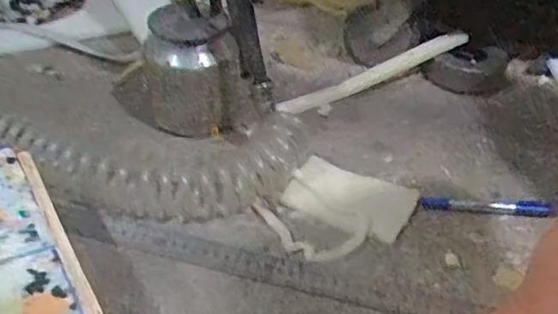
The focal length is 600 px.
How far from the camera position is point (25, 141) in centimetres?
62.6

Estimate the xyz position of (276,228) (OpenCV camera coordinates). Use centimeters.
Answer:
(-0.2, 6.7, 56.7)

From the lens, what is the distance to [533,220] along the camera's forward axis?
59.9 centimetres

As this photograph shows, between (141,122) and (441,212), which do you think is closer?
(441,212)

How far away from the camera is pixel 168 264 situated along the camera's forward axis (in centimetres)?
53.5

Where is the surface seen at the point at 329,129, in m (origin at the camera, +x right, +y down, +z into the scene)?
(0.059, -0.032, 0.703)

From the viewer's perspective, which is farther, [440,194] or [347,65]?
[347,65]

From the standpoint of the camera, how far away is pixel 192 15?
2.065 ft

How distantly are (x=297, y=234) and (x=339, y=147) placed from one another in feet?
0.50

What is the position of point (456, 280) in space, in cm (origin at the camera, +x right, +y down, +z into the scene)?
(15.9, 11.1, 54.0)

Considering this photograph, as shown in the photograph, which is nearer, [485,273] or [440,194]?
[485,273]

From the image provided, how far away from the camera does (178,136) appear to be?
652 millimetres

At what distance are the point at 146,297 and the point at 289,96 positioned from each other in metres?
0.36

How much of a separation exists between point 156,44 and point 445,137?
0.35 meters

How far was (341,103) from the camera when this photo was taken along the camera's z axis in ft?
2.43

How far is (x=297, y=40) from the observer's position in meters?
0.85

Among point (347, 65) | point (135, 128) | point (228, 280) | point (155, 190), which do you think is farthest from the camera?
point (347, 65)

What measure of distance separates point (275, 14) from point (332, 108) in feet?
0.81

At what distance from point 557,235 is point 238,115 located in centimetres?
44.5

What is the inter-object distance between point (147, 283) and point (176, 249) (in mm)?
41

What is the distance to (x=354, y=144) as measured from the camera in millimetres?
689

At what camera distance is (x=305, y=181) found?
0.60 meters

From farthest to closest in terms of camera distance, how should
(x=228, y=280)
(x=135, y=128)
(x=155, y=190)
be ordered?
(x=135, y=128) → (x=155, y=190) → (x=228, y=280)
